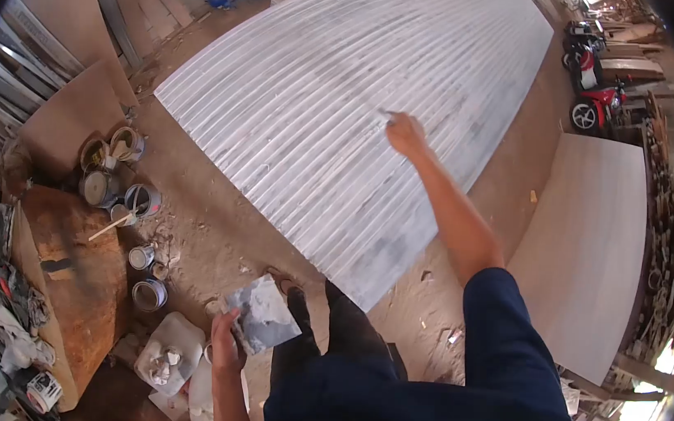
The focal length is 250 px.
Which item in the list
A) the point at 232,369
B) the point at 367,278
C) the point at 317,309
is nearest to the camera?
the point at 232,369

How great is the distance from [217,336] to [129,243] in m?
1.054

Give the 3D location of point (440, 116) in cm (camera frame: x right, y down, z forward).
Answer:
(28.0, -25.6, 61.0)

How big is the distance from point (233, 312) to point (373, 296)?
1.101 ft

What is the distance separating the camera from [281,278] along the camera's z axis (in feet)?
3.994

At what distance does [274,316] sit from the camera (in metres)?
0.358

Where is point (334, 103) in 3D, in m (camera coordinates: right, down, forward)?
(-0.004, -0.237, 0.526)

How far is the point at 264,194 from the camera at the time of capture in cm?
49.4

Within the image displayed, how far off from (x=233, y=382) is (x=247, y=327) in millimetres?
110

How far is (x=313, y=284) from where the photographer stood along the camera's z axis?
139.6cm

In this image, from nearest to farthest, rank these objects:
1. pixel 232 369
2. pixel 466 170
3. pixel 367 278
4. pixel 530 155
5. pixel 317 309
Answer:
pixel 232 369, pixel 367 278, pixel 466 170, pixel 317 309, pixel 530 155

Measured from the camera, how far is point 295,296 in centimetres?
111.3

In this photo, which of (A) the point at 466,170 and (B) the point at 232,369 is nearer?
(B) the point at 232,369

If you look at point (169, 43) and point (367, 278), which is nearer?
point (367, 278)

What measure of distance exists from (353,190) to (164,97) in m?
0.483

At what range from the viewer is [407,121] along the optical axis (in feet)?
1.495

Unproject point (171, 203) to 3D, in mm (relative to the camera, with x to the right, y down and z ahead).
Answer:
(-839, -41, 1085)

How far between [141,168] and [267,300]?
1.219 meters

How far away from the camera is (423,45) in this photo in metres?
0.604

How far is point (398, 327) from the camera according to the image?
1.427m

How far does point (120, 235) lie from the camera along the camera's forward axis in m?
0.910

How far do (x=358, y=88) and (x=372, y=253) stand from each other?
38.5cm

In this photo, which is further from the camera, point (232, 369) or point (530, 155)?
point (530, 155)
